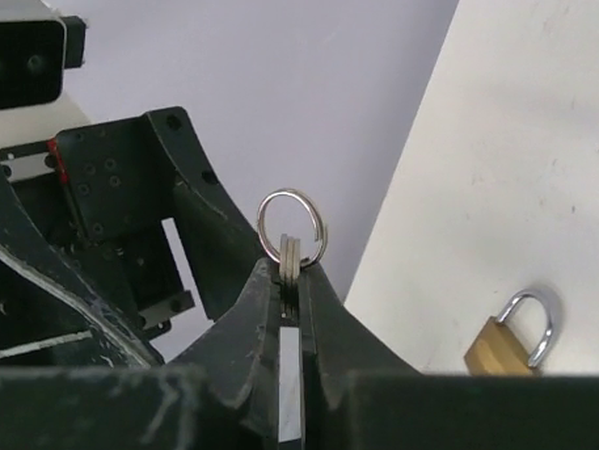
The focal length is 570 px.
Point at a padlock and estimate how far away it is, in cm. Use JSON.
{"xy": [496, 357], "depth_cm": 46.4}
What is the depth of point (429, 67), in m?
0.756
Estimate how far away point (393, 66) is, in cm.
74.2
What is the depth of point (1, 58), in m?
0.236
